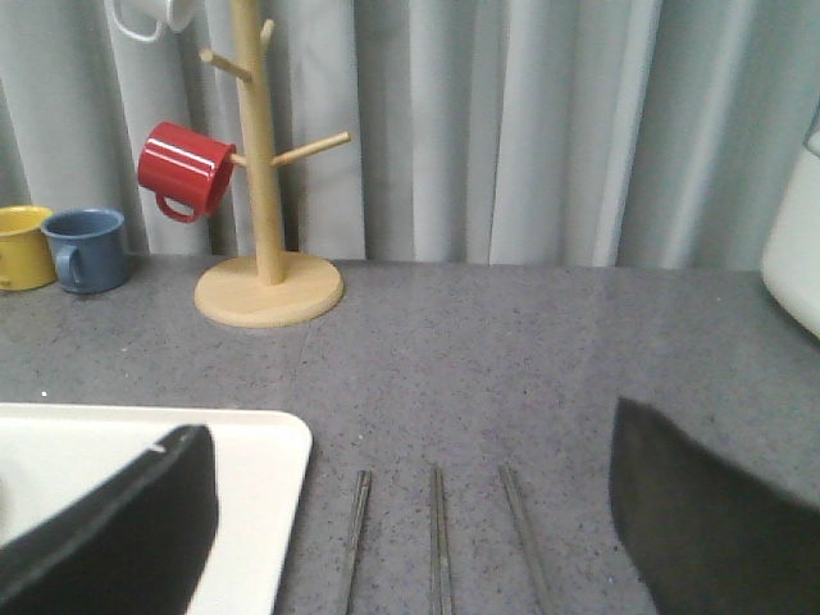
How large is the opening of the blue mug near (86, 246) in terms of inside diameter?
Roughly 62 millimeters.
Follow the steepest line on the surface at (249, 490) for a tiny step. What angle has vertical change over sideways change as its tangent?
Roughly 1°.
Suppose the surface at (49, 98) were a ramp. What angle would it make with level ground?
Roughly 90°.
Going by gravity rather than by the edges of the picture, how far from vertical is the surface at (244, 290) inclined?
Roughly 89°.
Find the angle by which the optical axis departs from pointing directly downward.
Roughly 60°.
